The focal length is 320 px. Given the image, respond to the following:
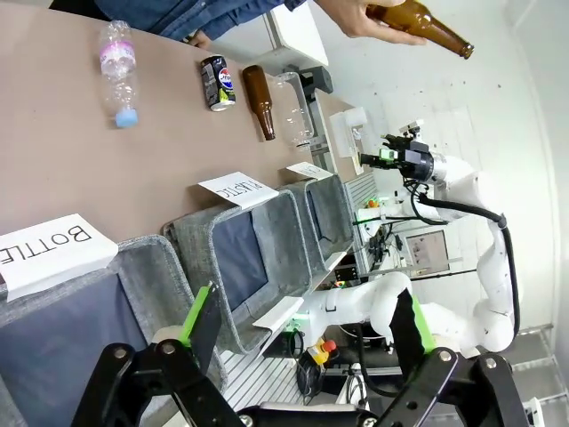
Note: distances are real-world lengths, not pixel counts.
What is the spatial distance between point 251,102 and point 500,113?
252.2 cm

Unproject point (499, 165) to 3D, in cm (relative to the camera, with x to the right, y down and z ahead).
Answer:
(193.5, -47.6, 232.5)

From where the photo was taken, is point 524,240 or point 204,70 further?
point 524,240

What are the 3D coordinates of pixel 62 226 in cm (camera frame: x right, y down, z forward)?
(-24.2, 0.7, 30.8)

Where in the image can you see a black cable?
(513, 286)

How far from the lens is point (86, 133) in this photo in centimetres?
40.3

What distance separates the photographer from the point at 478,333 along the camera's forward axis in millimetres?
675

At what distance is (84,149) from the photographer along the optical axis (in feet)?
1.30

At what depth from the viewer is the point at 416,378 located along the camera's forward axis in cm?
8.1

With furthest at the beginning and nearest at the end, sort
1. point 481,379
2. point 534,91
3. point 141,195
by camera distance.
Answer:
point 534,91
point 141,195
point 481,379

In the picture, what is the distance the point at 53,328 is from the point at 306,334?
76.1 cm

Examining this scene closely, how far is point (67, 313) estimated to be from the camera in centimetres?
31.4

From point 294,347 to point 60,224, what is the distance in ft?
2.42

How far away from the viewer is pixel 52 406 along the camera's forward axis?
26.1 cm

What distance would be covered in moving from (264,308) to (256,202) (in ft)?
0.72

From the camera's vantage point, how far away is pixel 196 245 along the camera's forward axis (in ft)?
1.46

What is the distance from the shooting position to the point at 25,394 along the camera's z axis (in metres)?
0.23

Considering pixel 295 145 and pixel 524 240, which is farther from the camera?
pixel 524 240
